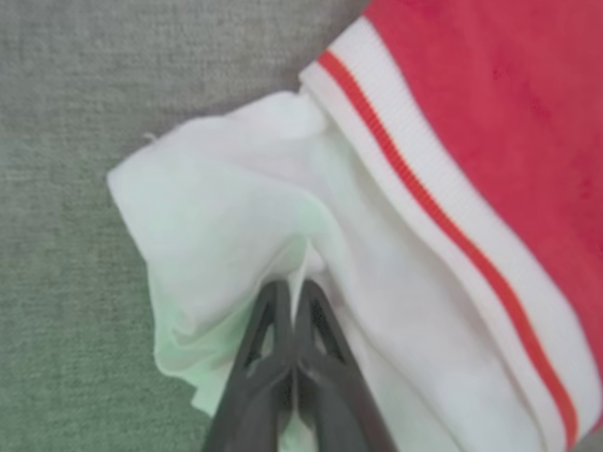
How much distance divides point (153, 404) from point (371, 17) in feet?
0.313

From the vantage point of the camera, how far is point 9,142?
9.1 centimetres

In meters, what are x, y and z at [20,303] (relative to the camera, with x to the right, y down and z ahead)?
(-0.058, 0.016, 0.093)

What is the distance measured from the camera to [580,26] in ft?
0.368

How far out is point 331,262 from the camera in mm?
96

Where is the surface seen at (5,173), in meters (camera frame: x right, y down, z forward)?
(-0.060, -0.011, 0.091)

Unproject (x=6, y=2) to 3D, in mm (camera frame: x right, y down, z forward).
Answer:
(-60, -46, 90)

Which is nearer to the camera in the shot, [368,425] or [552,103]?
[368,425]

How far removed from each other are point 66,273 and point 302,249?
1.94 inches

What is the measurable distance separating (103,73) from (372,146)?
5.8 cm

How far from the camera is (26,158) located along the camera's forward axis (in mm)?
92

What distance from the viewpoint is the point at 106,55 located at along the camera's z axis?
9.4 centimetres

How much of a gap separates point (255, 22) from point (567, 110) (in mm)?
77

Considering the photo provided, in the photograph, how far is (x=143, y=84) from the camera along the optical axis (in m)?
0.095

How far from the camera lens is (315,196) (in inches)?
3.73

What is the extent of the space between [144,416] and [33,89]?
0.073m

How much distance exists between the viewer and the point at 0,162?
91 mm

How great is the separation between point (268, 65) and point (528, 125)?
0.062 m

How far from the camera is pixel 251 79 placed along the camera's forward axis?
0.327 ft
